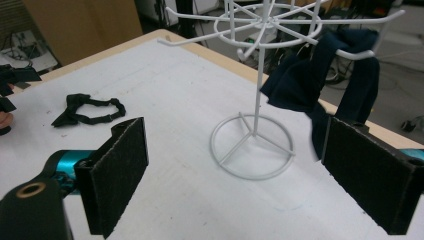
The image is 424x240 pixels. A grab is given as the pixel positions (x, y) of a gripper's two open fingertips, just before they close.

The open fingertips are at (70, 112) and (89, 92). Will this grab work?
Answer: No

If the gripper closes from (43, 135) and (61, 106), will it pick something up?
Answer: No

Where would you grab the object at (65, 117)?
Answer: [[87, 111], [97, 93]]

